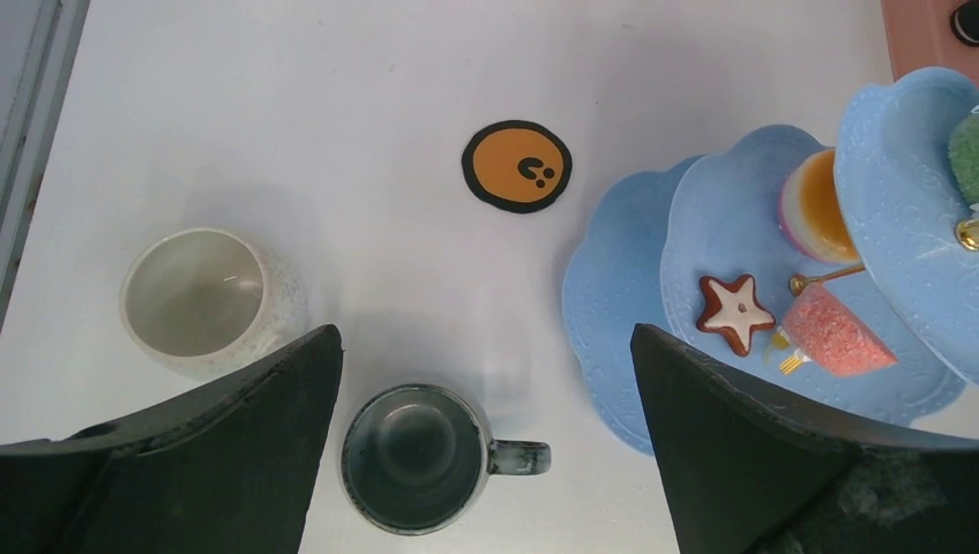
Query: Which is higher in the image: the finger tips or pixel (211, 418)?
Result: The finger tips
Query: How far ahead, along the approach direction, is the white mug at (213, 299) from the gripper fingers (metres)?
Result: Approx. 0.125 m
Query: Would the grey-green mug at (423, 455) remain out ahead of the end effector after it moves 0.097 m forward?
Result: No
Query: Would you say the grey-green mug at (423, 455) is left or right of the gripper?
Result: Left
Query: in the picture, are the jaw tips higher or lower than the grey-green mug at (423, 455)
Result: Higher
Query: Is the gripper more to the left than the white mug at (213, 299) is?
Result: No
